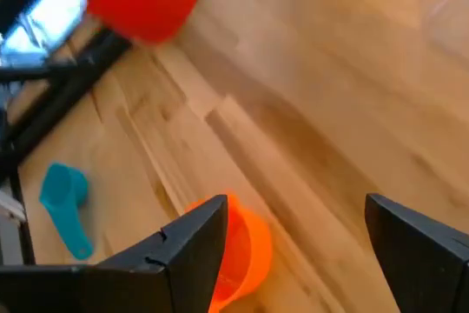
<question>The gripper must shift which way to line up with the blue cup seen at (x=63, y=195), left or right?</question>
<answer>It's left for the blue cup seen at (x=63, y=195).</answer>
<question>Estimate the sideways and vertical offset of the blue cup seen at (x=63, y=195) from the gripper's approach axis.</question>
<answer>Move the gripper 29.1 centimetres to the left and 12.2 centimetres down.</answer>
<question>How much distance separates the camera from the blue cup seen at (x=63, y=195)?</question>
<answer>37.1 centimetres.</answer>
